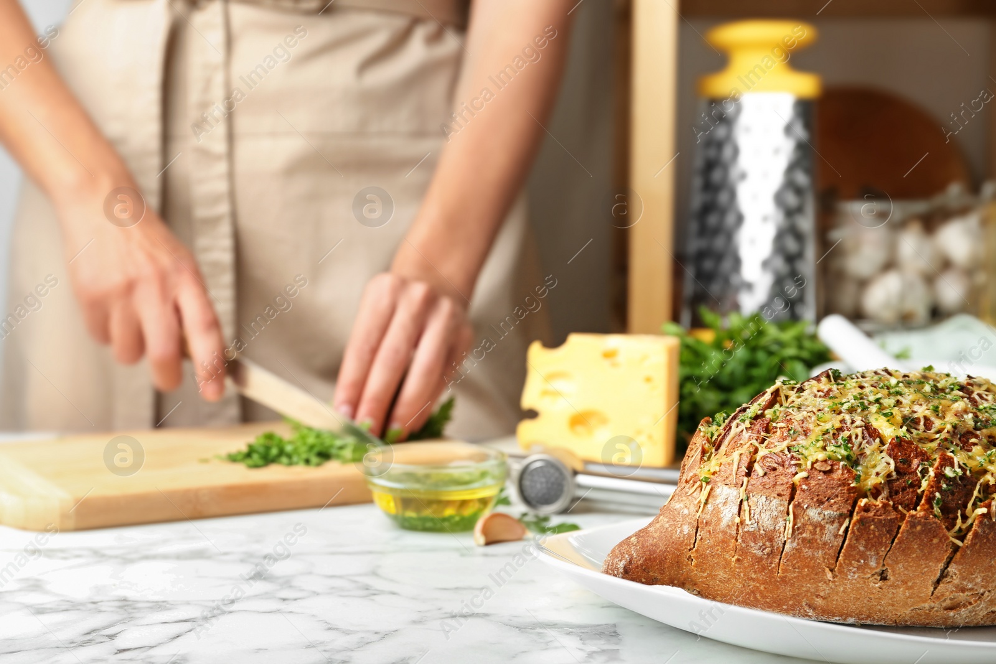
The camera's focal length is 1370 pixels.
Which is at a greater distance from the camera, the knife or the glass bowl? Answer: The knife.
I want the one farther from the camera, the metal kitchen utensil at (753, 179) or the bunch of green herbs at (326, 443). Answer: The metal kitchen utensil.
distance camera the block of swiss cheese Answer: Approx. 92 cm.
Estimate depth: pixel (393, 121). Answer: Approx. 120 cm.
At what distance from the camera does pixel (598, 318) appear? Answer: Approx. 147 cm.
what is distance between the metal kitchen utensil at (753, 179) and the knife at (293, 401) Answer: Approx. 45 cm.
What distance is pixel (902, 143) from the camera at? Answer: Approx. 135 cm.
